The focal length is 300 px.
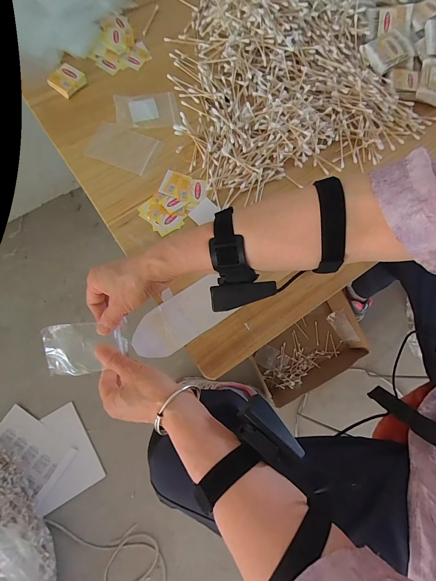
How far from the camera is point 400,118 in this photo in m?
0.492

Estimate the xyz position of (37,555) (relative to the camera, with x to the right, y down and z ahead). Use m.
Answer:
(-0.401, 0.589, 0.666)

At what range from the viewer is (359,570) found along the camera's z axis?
212 mm

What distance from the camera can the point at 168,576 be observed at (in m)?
0.743

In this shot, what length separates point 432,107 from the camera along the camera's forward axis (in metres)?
0.494

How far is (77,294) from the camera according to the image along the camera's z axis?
91.6cm

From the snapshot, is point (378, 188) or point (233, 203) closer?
point (378, 188)

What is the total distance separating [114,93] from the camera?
48.8 centimetres

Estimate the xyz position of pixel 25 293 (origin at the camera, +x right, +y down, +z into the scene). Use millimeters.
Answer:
(-588, 10, 915)

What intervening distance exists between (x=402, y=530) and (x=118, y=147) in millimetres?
619

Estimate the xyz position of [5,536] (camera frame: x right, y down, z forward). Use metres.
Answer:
(-0.445, 0.517, 0.629)

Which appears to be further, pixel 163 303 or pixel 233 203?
pixel 233 203

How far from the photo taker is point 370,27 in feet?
1.661

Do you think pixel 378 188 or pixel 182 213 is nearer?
pixel 378 188

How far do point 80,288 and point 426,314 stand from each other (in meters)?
0.876

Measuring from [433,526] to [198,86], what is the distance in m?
0.668

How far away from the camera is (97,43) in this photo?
502 millimetres

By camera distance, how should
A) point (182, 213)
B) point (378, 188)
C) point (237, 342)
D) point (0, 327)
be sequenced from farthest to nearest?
1. point (0, 327)
2. point (182, 213)
3. point (237, 342)
4. point (378, 188)

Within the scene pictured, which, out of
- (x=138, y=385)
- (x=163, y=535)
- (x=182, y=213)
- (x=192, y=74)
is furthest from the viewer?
(x=163, y=535)

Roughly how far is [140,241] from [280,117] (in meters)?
0.286

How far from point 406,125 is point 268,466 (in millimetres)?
551

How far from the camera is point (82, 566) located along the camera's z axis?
0.742 metres

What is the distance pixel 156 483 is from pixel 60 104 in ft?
1.931
